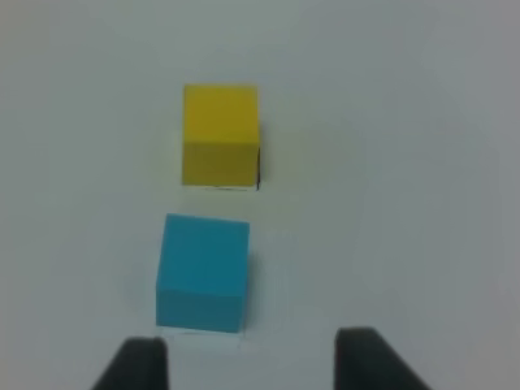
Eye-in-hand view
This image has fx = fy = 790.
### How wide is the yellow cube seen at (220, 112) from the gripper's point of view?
approximately 4.0 cm

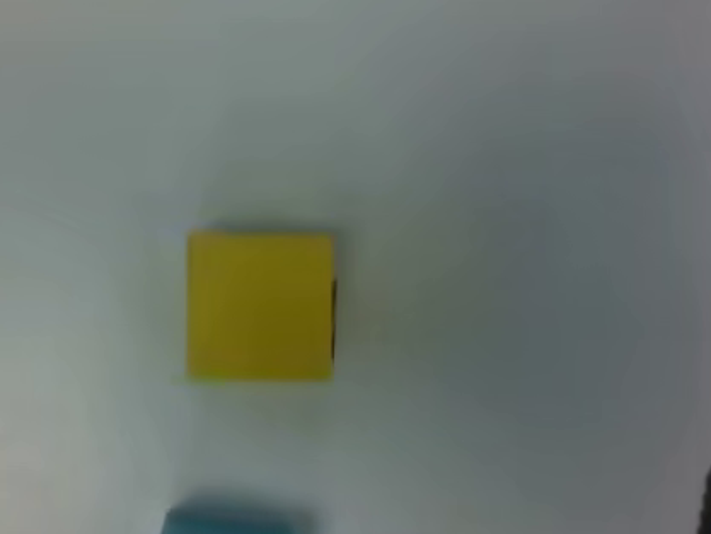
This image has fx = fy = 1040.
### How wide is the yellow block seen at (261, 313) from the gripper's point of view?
approximately 3.9 cm

